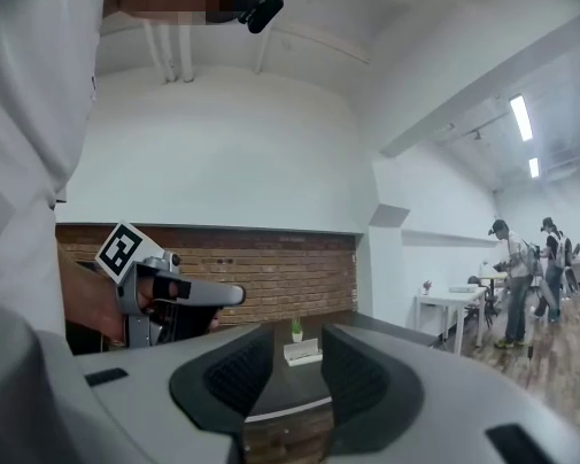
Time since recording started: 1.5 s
Please report the distance between the lens and point (245,164). Measure in cm. 118.5 cm
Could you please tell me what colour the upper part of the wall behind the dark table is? The upper part of the wall is white.
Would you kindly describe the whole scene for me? This is a wide-angle view from a gripper in a bright indoor room with white walls, a section of brick and a wood-look floor. A small green plant and a light-coloured item sit on a dark table ahead, and another hand-held device with a black-and-white marker is on the left. On the right, people are standing near white tables under ceiling lights.
Farther one, the spot at (301,352) or point (165,131)? point (165,131)
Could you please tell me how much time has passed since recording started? 1.5 seconds
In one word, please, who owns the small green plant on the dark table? Unknown
From the camera, how far is point (311,153)? Measure in cm. 137.6 cm
